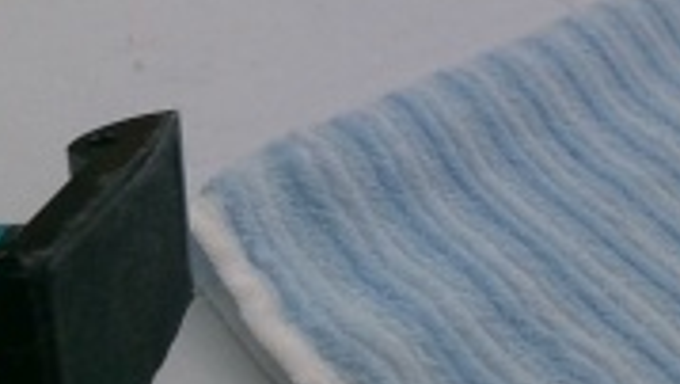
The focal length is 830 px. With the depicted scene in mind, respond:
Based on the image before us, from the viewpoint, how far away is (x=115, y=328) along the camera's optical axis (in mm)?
81

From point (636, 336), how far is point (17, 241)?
15.7 centimetres

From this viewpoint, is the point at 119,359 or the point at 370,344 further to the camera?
the point at 370,344

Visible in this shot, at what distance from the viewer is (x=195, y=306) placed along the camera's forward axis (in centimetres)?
17.8

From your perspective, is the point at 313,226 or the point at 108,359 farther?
the point at 313,226

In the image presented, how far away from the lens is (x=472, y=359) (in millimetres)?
180

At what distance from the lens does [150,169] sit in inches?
3.48

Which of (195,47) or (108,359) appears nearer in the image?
(108,359)

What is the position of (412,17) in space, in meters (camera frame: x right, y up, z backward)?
(0.024, 0.058, -0.270)

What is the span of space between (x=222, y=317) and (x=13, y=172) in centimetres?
6.2

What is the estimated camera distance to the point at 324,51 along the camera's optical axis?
24.8 centimetres

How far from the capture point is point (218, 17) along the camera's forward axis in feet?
0.821

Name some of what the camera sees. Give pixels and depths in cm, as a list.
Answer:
- towel [643, 241]: 21.4 cm

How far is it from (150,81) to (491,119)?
96 millimetres

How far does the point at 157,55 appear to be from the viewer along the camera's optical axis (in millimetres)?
233

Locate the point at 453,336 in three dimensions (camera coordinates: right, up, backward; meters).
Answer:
(0.025, -0.031, -0.183)

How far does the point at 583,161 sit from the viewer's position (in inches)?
9.16
